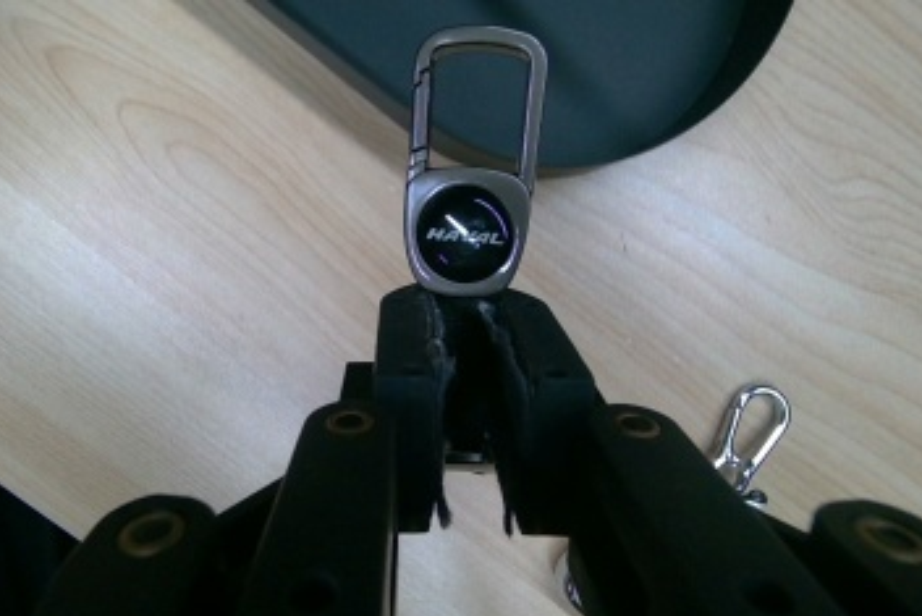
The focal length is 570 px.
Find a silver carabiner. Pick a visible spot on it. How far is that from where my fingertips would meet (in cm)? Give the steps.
Where the fingertips would meet: at (458, 347), depth ≈ 11.2 cm
Silver carabiner: at (724, 452), depth ≈ 21.7 cm
Forward = object depth - fingertip depth = 21.7 - 11.2 = 10.5 cm
Right of the fingertips ≈ 11.0 cm
Down from the fingertips ≈ 4.6 cm
Total distance = √(forward² + right² + down²) = √(10.5² + 11.0² + 4.6²) = 15.9 cm
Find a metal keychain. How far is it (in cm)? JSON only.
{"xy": [464, 200], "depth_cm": 7.5}
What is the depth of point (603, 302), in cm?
21.3
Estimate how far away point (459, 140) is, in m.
0.190
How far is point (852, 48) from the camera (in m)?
0.209
